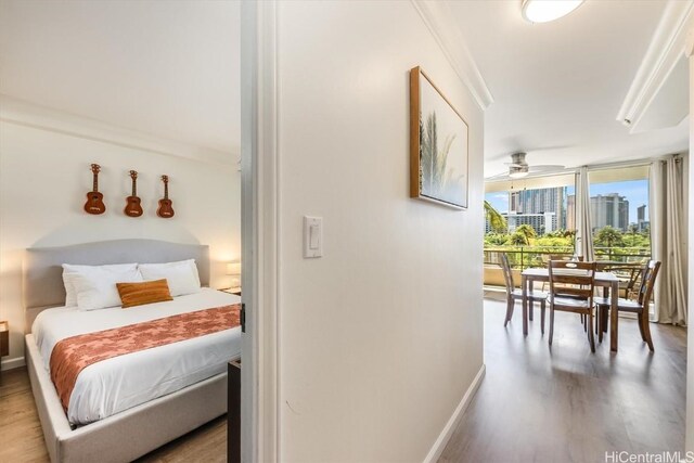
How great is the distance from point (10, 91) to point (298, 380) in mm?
3464

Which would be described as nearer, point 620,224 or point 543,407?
point 543,407

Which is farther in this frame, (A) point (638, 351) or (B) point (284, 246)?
(A) point (638, 351)

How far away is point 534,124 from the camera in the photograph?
3.15 metres

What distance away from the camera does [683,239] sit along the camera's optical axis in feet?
13.3

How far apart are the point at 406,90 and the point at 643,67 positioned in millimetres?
1949

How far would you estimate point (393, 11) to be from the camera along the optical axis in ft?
4.27

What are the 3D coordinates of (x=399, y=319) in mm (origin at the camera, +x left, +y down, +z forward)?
(-228, 381, 1324)

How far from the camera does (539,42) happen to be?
1.84 meters

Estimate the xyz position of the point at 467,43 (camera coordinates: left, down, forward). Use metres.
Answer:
(-0.74, -1.15, 1.88)

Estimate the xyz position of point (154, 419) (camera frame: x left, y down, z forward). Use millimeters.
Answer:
(1062, 1035, 1686)

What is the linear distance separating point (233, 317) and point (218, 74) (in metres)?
1.89

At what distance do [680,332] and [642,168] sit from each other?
240 cm

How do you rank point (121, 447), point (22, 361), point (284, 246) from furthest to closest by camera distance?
point (22, 361) → point (121, 447) → point (284, 246)

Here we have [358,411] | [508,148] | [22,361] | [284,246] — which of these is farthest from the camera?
[508,148]

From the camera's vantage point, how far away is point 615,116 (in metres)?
2.93

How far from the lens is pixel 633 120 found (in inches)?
111

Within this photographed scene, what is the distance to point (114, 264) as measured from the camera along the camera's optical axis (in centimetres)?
325

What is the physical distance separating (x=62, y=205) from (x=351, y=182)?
3417mm

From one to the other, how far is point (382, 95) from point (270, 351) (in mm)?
1012

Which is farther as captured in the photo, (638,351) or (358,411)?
(638,351)

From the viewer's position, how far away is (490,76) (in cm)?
224

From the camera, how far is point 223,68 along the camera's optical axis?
7.04 feet
